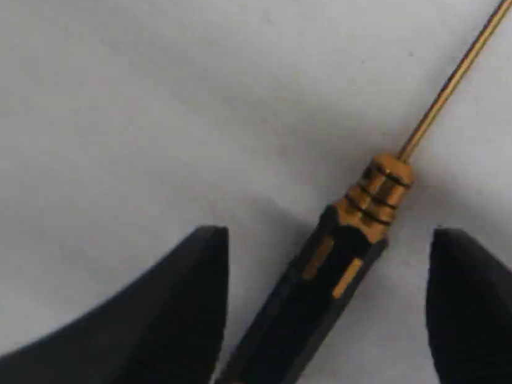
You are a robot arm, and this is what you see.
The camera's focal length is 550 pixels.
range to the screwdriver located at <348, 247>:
140 mm
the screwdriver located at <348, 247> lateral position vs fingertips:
5 mm right
